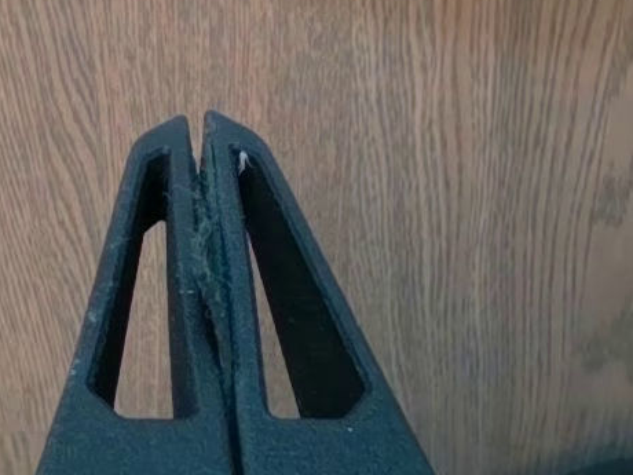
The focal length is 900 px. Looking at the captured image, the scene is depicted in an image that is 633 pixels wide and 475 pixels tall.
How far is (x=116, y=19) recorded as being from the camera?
0.425 m

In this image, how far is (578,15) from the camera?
46.3 cm

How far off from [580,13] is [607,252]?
0.137 m

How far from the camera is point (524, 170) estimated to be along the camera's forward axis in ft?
1.633

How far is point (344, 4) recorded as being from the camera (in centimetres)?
44.1

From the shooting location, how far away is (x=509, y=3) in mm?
455

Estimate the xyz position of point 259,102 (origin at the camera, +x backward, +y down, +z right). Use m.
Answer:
(-0.458, -0.069, -0.031)

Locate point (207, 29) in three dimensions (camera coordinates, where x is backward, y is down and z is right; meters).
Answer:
(-0.435, -0.102, -0.055)

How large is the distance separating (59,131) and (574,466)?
37.6cm

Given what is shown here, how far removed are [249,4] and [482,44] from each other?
0.384 ft

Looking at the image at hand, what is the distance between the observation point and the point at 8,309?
491 millimetres

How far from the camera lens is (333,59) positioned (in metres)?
0.453

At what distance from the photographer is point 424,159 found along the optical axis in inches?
19.13

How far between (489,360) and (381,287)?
8.2 cm

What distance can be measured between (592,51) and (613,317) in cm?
15.9

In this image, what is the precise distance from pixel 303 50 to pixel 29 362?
0.795ft

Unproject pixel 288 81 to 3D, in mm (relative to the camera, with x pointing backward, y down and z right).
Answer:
(-455, -78, -16)

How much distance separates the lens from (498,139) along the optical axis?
0.487m
